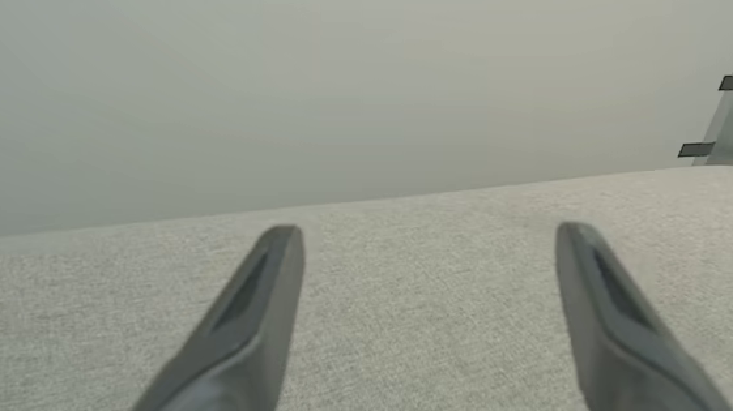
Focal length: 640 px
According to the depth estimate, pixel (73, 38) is 42.9 centimeters from the camera.
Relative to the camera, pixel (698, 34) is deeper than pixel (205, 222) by 34.1 centimeters.
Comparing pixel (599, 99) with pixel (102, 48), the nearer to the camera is pixel (102, 48).
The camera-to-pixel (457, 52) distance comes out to 55.0 centimeters.
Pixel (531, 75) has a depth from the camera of 59.5 centimeters.
